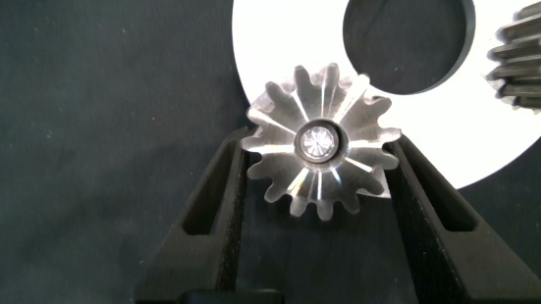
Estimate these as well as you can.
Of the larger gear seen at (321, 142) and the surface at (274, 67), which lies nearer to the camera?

The larger gear seen at (321, 142).

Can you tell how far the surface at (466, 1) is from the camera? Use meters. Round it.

0.12m.

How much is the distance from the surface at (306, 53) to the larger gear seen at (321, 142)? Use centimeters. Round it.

5cm.

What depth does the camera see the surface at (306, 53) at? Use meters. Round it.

0.13m.

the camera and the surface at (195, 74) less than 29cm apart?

Yes.

